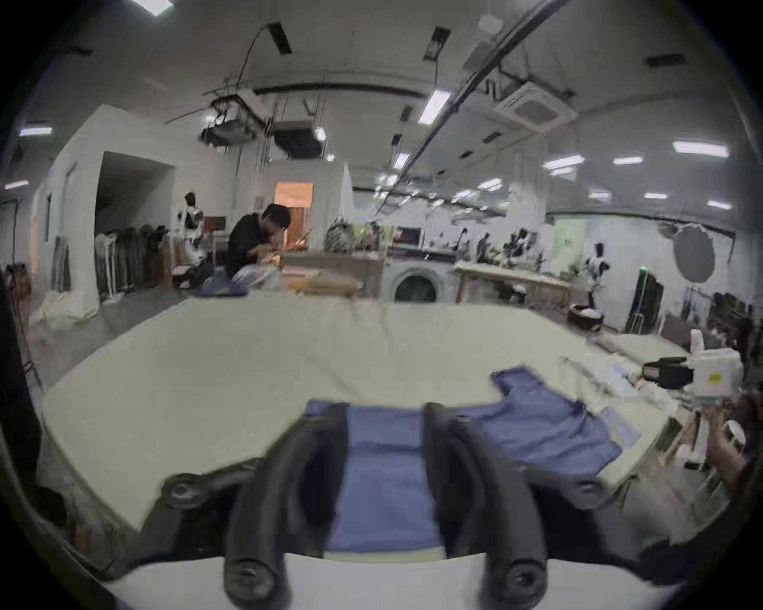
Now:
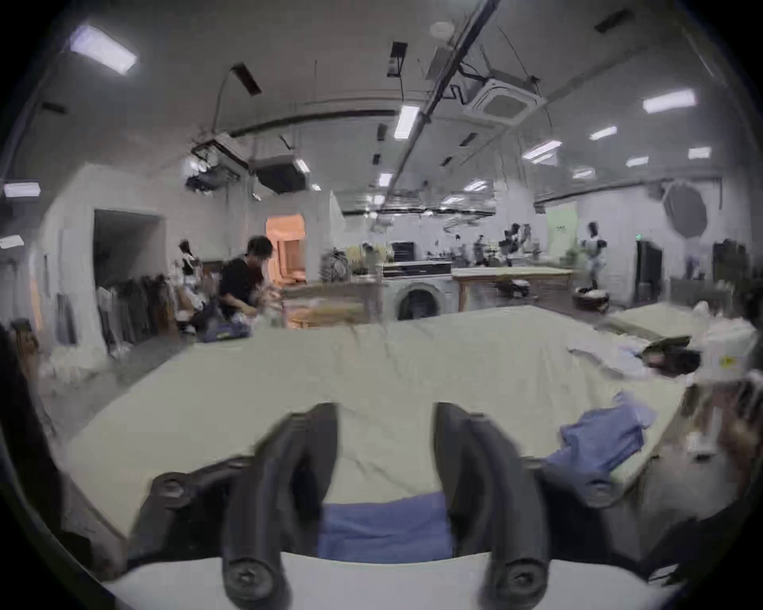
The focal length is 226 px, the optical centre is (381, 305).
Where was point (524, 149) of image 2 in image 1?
[546, 158]
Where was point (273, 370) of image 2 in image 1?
[268, 334]
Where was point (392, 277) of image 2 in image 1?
[395, 258]
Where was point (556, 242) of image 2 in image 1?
[560, 255]
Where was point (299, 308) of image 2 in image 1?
[297, 275]
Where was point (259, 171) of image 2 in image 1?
[276, 133]
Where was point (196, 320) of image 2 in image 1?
[193, 276]
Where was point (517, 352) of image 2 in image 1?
[511, 354]
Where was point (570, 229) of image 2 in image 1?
[576, 245]
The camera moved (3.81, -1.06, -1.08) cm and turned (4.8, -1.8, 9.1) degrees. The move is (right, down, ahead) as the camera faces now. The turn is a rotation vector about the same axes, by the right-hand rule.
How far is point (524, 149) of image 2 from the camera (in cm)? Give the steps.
Same point in image 1: (546, 158)
Lens distortion: too large to triangulate
Estimated depth ≈ 528.1 cm
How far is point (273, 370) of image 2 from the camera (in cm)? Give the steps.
Same point in image 1: (268, 334)
Lens distortion: too large to triangulate
Estimated depth ≈ 67.4 cm
